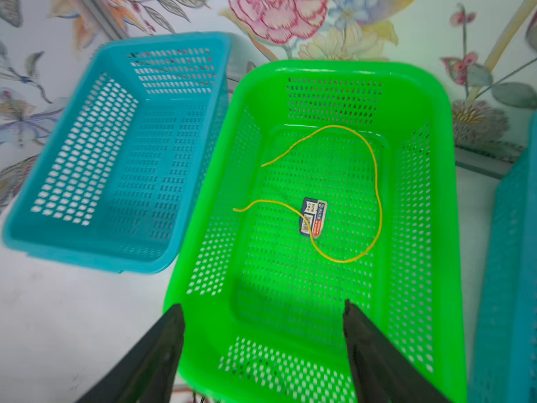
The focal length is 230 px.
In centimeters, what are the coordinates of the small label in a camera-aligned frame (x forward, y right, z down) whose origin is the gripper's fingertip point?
(22.6, 7.1, -1.7)
